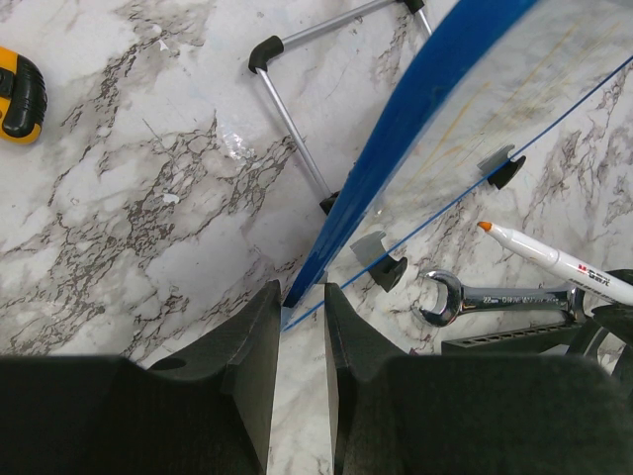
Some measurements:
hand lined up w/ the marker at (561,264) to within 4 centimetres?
no
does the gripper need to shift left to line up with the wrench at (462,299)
no
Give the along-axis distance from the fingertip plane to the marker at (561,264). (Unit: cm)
0.8 centimetres ahead.
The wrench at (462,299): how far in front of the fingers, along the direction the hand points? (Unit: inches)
It's 2.9 inches.
